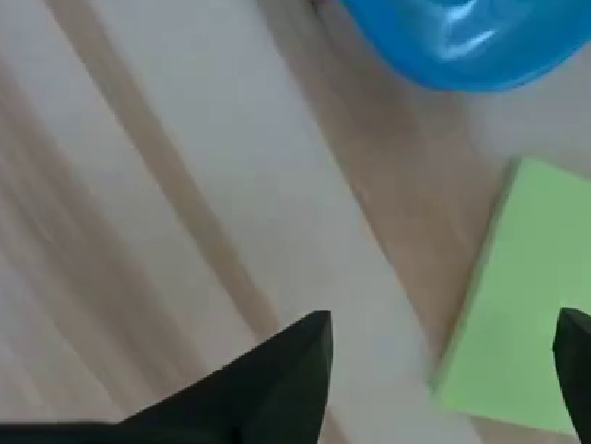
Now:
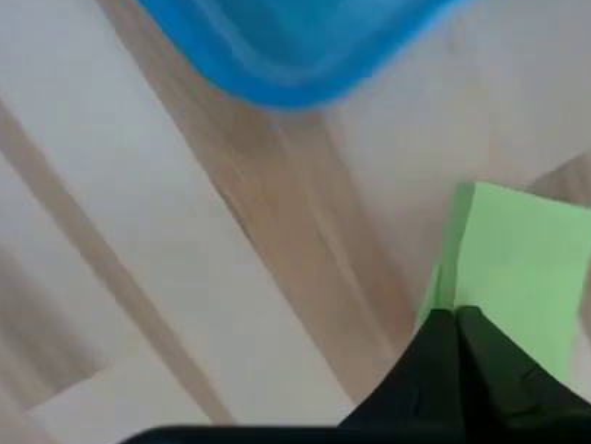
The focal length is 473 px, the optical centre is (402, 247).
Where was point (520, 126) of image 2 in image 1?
out of view
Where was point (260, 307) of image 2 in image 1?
[380, 312]
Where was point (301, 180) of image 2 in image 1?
[436, 175]
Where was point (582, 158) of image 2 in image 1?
out of view
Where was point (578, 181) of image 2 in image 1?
out of view
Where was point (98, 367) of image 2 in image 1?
hidden
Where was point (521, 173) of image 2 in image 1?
out of view
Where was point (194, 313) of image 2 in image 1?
hidden
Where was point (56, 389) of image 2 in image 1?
hidden
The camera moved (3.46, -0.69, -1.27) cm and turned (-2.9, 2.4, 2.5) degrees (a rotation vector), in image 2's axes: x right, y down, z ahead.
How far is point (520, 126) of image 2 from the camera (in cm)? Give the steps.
In image 1: out of view, so can't triangulate
Estimated depth ≈ 15.7 cm
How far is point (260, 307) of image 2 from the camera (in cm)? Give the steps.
In image 1: (380, 312)
Lens distortion: small
Corrected for the turn = (380, 312) rotated by (2.9, -2.4, -2.5) degrees = (363, 289)
Parallax in x = 363 - 260 = 103 px
Pixels from centre = 363 - 402 = -39 px
Depth = (focal length · move right - pixels from centre · move ahead) / parallax = (473 · 3.46 - (-39) · (-1.27)) / 103 = (1636.58 - 49.53) / 103 = 1587.05 / 103 = 15.4 cm
